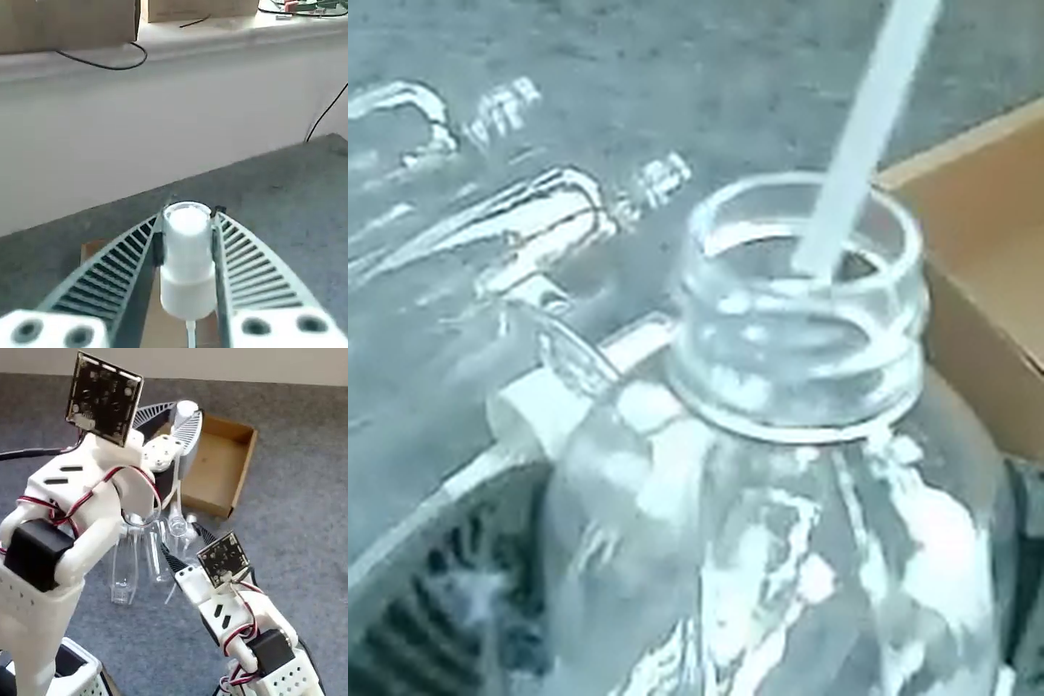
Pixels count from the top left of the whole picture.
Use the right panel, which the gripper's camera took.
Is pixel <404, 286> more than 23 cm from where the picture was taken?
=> Yep
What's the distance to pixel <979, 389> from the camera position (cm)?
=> 26.8 cm
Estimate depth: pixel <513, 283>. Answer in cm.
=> 30.7 cm
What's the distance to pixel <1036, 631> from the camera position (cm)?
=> 10.1 cm
